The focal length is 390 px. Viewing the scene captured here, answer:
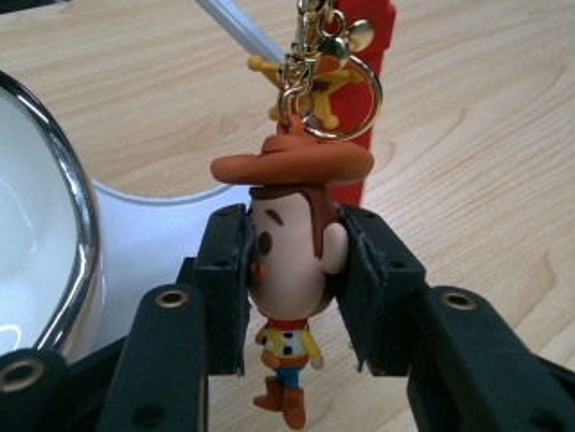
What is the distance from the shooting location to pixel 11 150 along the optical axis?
0.377 ft

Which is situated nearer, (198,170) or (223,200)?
(223,200)

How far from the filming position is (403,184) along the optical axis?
0.22 m

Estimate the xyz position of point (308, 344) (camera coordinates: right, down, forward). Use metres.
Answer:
(0.005, 0.030, 0.090)

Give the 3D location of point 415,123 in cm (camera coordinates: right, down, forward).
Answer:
(8.0, -5.8, 25.2)

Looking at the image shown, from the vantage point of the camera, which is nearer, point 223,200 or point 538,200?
point 223,200

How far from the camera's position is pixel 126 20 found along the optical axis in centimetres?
28.0

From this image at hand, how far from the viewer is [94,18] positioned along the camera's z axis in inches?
10.89

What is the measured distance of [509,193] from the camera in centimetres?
22.6

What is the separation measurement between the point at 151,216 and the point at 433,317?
0.14 m

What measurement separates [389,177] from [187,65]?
0.15 metres

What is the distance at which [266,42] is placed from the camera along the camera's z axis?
0.12 m

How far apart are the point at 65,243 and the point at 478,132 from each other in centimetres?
24.0

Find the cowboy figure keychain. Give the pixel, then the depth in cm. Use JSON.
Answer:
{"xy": [291, 261], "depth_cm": 9.1}

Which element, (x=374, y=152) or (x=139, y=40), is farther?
(x=139, y=40)

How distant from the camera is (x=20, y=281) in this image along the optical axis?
5.46 inches

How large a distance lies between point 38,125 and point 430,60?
0.28 m

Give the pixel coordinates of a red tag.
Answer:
[378, 60]

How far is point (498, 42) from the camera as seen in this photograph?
32.2cm
